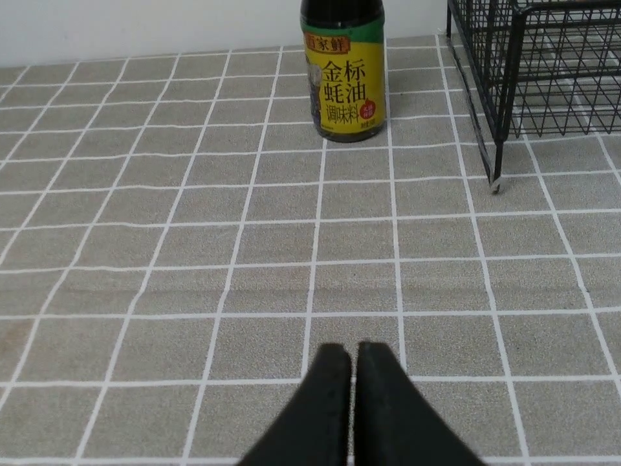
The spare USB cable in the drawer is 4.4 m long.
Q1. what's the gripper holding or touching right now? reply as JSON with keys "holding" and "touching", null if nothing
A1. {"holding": null, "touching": null}

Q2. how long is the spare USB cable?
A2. The spare USB cable is 4.4 m long.

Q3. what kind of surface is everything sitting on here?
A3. It's a grey surface with a grid of white lines, like small tiles.

Q4. Measure the straight-line distance from the point at (x=379, y=375) to the sauce bottle at (x=344, y=85). In millimeters, please.
A4. Around 333 mm, point to point.

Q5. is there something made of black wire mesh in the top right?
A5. Yes, there's a black wire mesh item in the top right.

